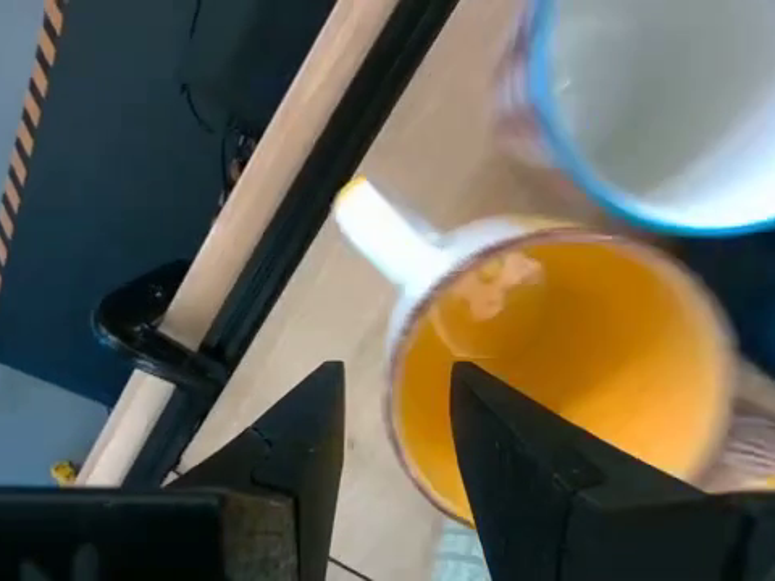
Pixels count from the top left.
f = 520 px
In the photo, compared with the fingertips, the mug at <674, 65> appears higher.
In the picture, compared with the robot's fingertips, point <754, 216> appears higher.
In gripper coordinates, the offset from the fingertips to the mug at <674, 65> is 11.2 cm to the right, 7.0 cm up and 12.2 cm forward.
